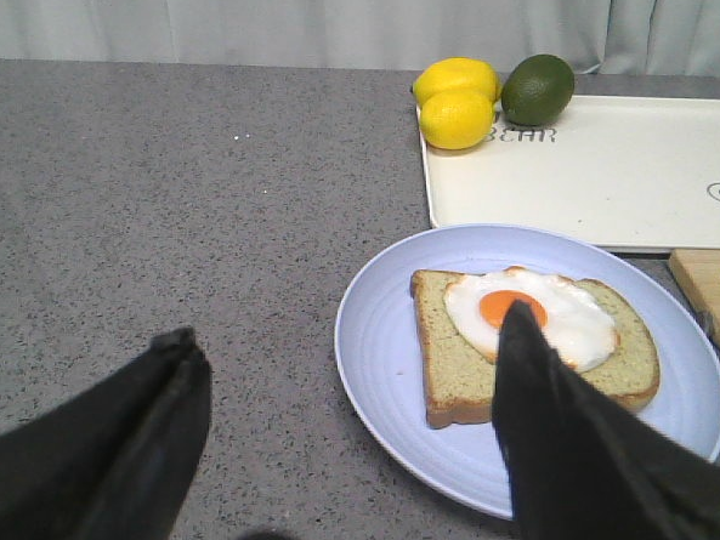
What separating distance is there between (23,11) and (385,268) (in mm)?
579

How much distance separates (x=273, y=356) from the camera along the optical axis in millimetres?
384

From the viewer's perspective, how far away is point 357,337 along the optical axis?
14.68 inches

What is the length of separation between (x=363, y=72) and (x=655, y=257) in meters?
0.418

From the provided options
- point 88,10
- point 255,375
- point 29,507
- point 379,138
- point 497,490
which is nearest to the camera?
point 29,507

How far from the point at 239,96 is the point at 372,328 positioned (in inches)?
15.42

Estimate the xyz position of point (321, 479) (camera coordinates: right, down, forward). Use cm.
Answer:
(-2.0, 11.0, 32.1)

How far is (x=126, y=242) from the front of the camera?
0.468 meters

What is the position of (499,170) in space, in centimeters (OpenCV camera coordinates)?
(13.2, -9.4, 55.6)

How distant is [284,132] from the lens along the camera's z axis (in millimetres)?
606

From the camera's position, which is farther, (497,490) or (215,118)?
(215,118)

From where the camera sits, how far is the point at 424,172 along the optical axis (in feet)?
1.813

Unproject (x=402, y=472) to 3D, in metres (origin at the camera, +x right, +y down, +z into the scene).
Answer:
(0.023, 0.108, 0.325)

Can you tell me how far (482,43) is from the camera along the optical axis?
716 millimetres

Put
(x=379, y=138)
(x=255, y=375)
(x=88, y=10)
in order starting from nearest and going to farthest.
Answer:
(x=255, y=375), (x=379, y=138), (x=88, y=10)

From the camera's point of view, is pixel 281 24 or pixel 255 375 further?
pixel 281 24

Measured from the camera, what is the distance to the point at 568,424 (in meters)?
0.086

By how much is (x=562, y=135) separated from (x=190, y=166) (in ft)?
1.226

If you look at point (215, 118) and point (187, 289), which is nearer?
point (187, 289)

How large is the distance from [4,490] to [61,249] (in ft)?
1.452

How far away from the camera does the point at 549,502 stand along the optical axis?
91mm

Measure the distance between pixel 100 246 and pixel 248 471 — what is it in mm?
233

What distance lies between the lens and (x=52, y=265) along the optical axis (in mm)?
445
